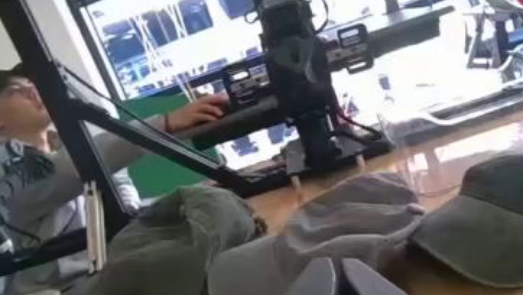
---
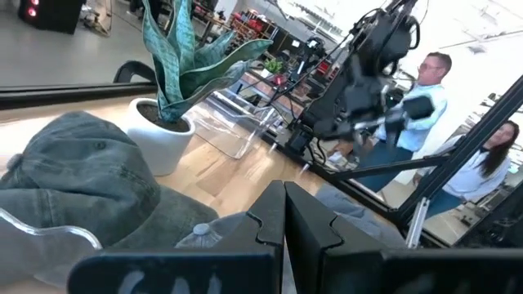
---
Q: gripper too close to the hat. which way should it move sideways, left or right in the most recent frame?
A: Right
